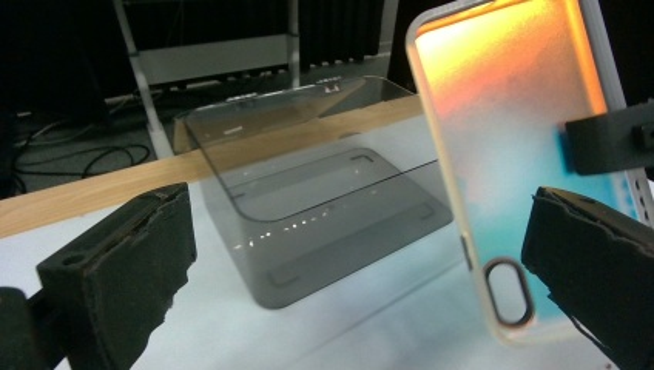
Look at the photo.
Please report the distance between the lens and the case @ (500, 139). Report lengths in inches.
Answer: The distance from the camera to the case @ (500, 139) comes out to 5.5 inches.
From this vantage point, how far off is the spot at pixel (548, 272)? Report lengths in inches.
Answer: The spot at pixel (548, 272) is at a depth of 3.0 inches.
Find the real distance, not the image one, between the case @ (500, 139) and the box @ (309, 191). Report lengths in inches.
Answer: Between the case @ (500, 139) and the box @ (309, 191), the distance is 9.9 inches.
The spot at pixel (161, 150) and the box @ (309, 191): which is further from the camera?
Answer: Comparing how far the spot at pixel (161, 150) and the box @ (309, 191) are from the camera, the farther is the spot at pixel (161, 150).
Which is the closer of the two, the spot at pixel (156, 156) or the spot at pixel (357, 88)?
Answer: Weighing the spot at pixel (156, 156) against the spot at pixel (357, 88) for camera distance, the nearer is the spot at pixel (357, 88).
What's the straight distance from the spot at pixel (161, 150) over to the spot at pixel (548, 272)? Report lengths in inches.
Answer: The actual distance between the spot at pixel (161, 150) and the spot at pixel (548, 272) is close to 62.9 inches.
